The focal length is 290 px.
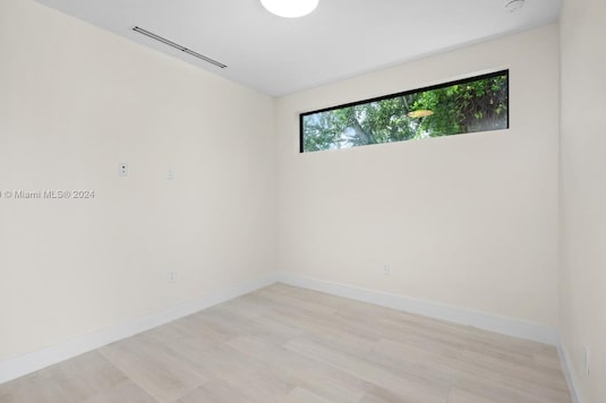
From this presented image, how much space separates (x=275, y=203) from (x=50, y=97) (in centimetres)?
264

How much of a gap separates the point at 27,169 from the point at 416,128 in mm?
3341

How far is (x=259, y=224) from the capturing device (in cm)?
395

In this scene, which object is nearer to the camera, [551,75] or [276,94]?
[551,75]

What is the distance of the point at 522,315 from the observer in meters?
2.41

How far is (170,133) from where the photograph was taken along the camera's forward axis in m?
2.94

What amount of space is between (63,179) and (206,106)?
60.7 inches

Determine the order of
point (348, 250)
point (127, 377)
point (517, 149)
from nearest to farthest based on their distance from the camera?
point (127, 377) → point (517, 149) → point (348, 250)

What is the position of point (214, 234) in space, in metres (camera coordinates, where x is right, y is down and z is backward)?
(-1.02, 0.38, -3.39)

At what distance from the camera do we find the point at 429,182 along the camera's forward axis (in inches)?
112

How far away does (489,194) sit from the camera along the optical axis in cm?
254

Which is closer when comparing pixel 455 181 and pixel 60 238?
pixel 60 238

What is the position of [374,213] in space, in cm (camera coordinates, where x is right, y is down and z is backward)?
(83, 13, -325)

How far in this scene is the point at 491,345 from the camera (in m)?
2.30

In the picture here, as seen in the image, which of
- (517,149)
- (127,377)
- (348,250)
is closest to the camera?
(127,377)

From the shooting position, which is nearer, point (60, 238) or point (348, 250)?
point (60, 238)

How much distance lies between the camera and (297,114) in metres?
3.95

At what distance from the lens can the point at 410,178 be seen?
2.97 meters

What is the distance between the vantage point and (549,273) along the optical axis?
2.30m

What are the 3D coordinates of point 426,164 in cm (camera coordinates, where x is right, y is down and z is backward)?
(127, -38, -287)

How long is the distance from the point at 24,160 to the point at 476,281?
3.77 meters

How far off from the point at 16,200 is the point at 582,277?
354cm

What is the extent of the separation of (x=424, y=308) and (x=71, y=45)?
389 centimetres
